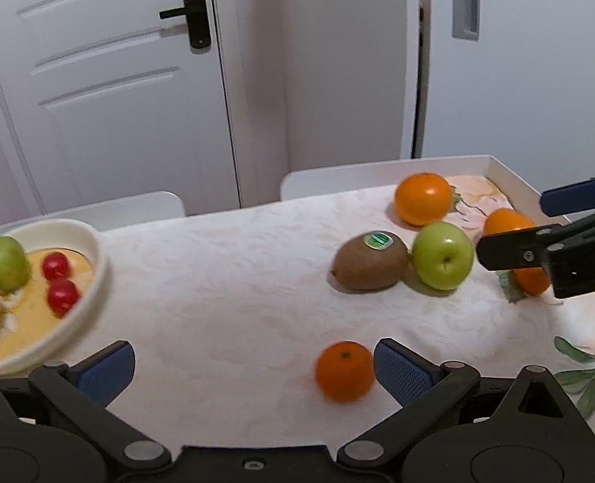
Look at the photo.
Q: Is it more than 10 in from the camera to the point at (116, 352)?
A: No.
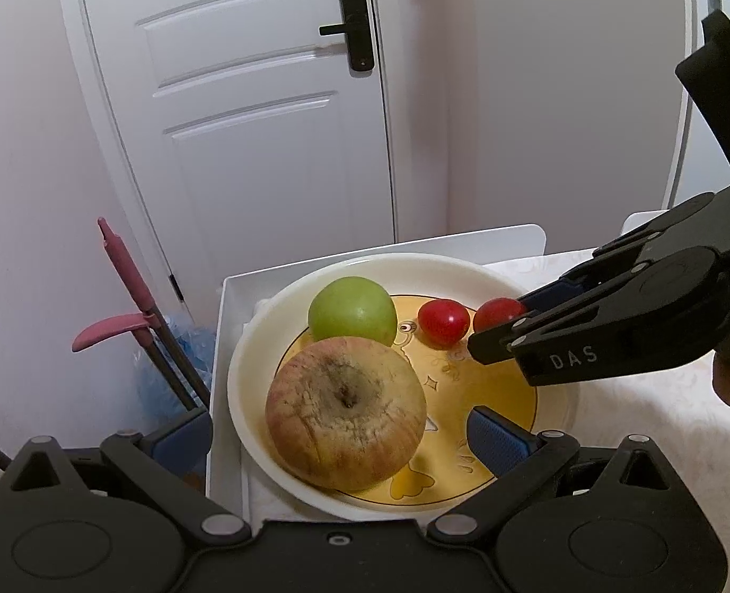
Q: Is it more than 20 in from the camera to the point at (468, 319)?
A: No.
